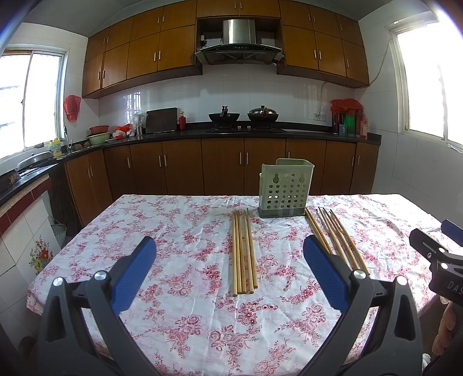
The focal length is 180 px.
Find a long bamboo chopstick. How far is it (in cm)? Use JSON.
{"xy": [248, 218], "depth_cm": 45.3}
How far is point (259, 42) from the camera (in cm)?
162.3
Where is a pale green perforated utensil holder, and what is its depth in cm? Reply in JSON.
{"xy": [285, 182], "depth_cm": 42.4}
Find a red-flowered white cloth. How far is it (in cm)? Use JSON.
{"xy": [184, 319], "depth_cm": 19.5}
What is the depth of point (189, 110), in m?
1.977
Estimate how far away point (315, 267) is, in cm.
9.5
